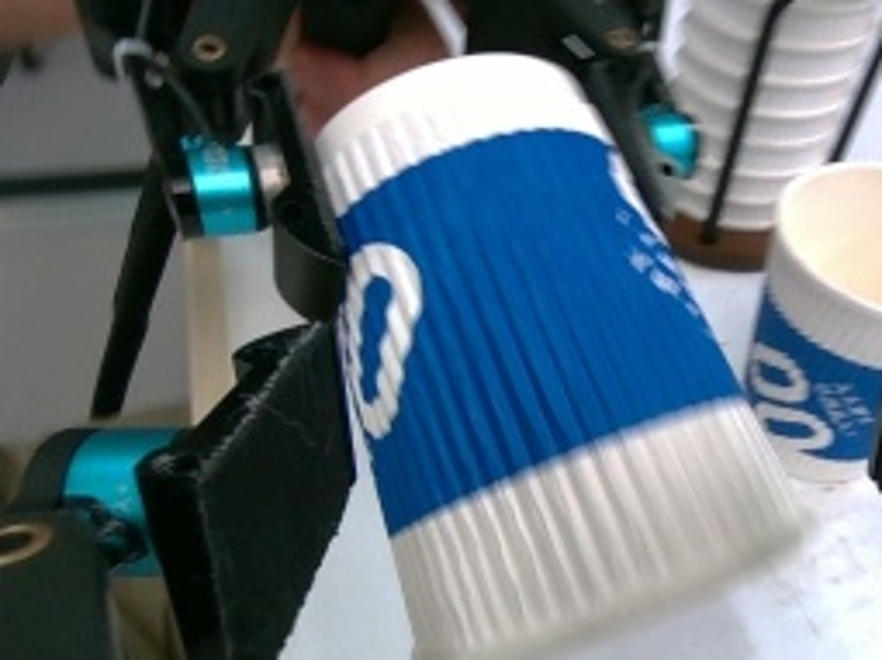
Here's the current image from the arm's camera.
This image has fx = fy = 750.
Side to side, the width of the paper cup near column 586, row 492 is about 5.5 centimetres.
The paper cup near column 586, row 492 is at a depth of 10.4 centimetres.
